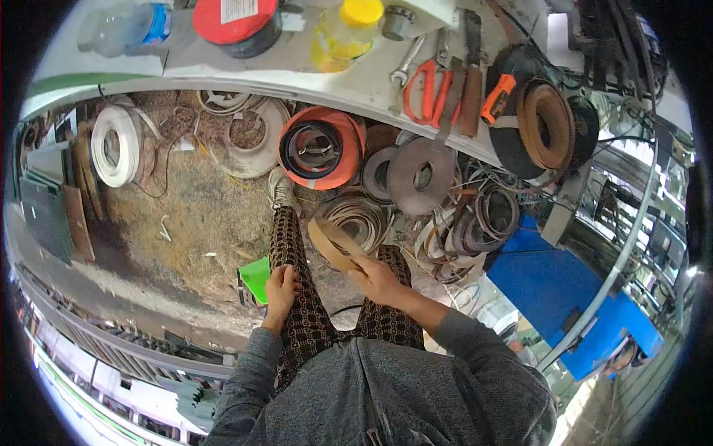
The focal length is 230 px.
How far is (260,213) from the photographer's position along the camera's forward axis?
89.3 centimetres

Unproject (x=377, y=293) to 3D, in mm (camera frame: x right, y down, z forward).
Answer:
(39, 128, 383)

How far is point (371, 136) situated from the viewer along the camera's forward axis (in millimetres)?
776

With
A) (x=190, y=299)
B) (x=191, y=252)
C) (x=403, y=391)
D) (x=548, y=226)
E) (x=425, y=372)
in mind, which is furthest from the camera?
(x=190, y=299)

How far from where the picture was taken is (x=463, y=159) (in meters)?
0.953

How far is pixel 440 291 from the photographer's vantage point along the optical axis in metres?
1.346

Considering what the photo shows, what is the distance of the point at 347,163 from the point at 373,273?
488mm

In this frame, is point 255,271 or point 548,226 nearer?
point 548,226

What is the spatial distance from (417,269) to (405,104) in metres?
1.051

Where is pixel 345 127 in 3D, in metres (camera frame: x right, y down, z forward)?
(-0.031, -0.301, 0.708)

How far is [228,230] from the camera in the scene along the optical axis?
0.876m

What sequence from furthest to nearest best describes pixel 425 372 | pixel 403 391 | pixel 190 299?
pixel 190 299 > pixel 425 372 > pixel 403 391

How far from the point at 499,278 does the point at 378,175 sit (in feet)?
2.709

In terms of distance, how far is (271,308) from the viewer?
413 millimetres

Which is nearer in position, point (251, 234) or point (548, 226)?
point (548, 226)

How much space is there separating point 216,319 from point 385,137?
134.3 cm

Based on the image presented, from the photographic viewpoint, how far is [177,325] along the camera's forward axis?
40.35 inches

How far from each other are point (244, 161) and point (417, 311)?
72.7cm

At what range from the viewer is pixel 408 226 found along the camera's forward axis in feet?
3.619

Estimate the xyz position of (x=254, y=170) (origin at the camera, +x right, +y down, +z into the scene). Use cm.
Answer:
(-36.4, -17.7, 76.5)

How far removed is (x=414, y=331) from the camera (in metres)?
0.482

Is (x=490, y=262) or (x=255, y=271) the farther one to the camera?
(x=490, y=262)

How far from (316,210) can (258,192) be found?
0.834ft
